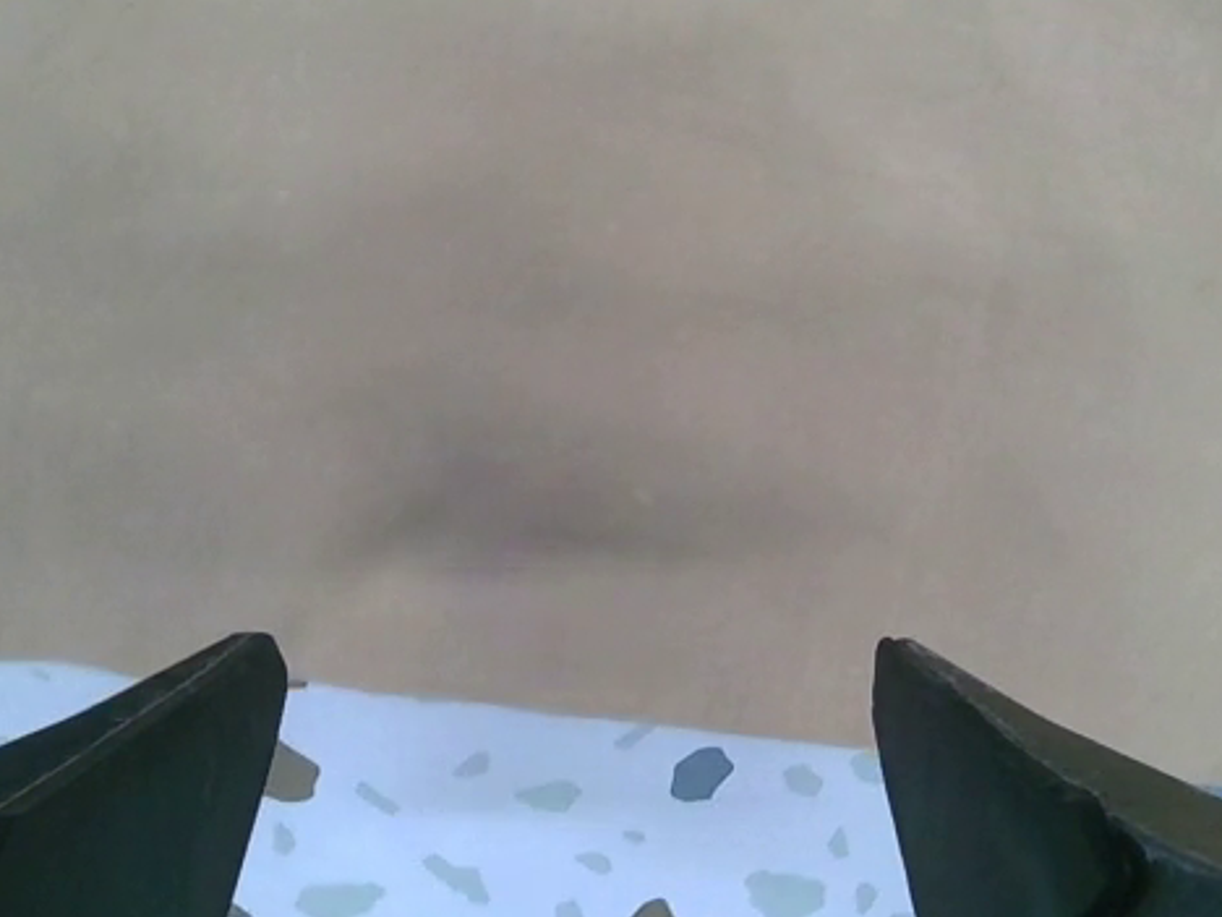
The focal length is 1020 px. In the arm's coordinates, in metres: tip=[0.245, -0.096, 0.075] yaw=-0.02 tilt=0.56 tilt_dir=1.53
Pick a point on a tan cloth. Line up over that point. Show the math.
Tan cloth: pixel (599, 286)
Going straight down, the gripper lands at: (582, 521)
Gap right in the picture ~ 0.003 m
Gap up in the picture ~ 0.048 m
Picture right, in the arm's axes = (cos(yaw), sin(yaw)) = (cos(-0.02), sin(-0.02)) = (1.000, -0.020)
Picture up, in the arm's axes = (-sin(yaw), cos(yaw)) = (0.020, 1.000)
Move = gap right * picture right + gap up * picture up = 0.003 * (1.000, -0.020) + 0.048 * (0.020, 1.000) = (0.004, 0.048) m
Goal = tip + move = (0.245, -0.096) + (0.004, 0.048) = (0.249, -0.048) m
Length of the move = sqrt(0.004**2 + 0.048**2) = 0.048 m
Lined up before moving (within 0.02 m)? 0.048 >= 0.02, so no
